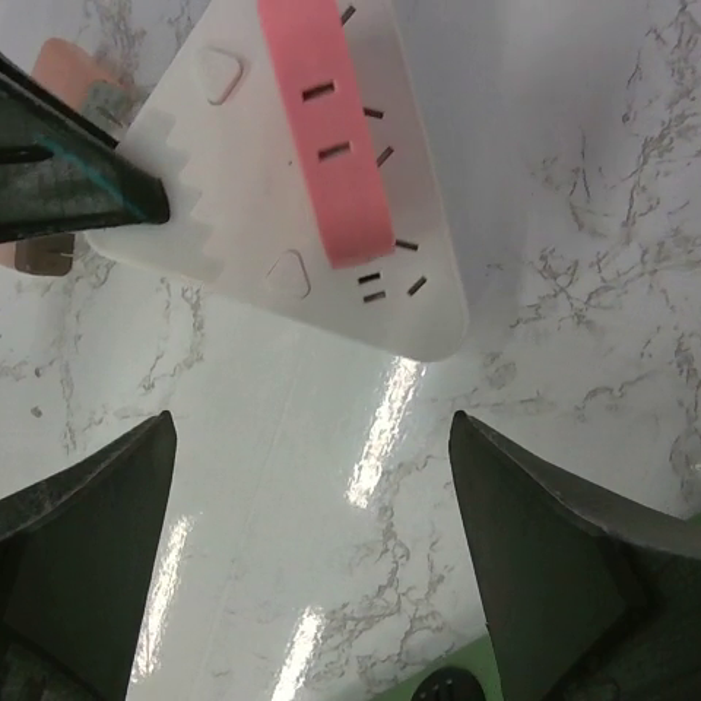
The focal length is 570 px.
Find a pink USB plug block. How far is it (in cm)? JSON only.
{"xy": [303, 29], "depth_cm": 11.6}
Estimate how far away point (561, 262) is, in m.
0.20
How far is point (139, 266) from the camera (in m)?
0.19
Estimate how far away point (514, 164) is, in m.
0.20
